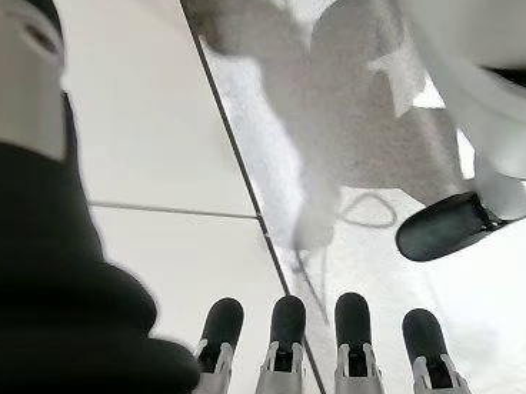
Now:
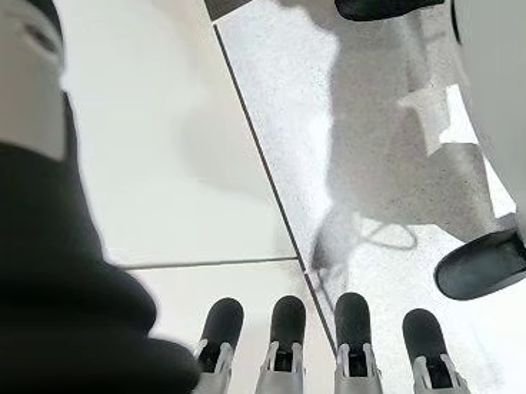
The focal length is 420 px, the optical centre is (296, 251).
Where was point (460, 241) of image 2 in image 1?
[422, 204]
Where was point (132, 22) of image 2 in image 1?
out of view
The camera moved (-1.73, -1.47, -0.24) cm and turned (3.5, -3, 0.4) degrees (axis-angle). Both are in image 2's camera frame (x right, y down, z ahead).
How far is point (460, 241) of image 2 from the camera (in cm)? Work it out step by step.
In image 1: (422, 204)
Lens distortion: small
Corrected for the turn = (422, 204) rotated by (-3.5, 3, -0.4) degrees = (445, 228)
Disparity in x = 445 − 460 = -15 px
Pixels from centre = 445 − 296 = 149 px
Depth = (focal length × move right − pixels from centre × move ahead) / disparity = (420 × (-1.73) − 149 × (-0.24)) / (-15) = (-726.6 − (-35.76)) / (-15) = -690.84 / (-15) = 46.1 cm
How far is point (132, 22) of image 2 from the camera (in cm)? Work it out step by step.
In image 1: out of view, so can't triangulate
Estimated depth ≈ 29.8 cm
